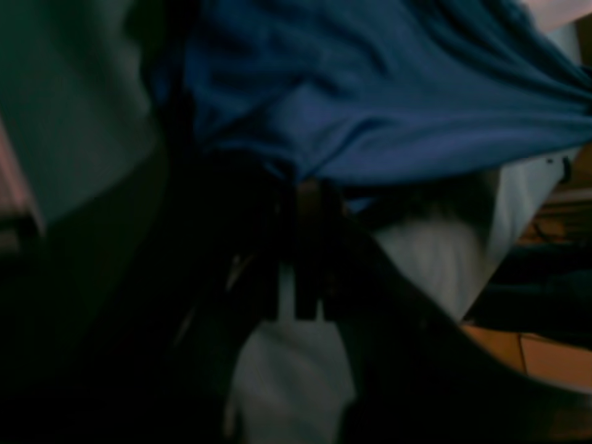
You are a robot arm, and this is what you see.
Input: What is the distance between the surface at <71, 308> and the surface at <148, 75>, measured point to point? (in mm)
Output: They're about 127mm apart.
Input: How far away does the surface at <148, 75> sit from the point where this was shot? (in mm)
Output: Estimated at 186mm.
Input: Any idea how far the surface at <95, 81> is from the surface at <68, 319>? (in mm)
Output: My estimate is 117mm.
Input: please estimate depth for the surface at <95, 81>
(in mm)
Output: The camera is 170mm from the surface at <95, 81>.
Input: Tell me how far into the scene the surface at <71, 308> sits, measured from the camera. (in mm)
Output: Its depth is about 155mm.
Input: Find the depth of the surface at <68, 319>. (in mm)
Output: About 154mm from the camera.
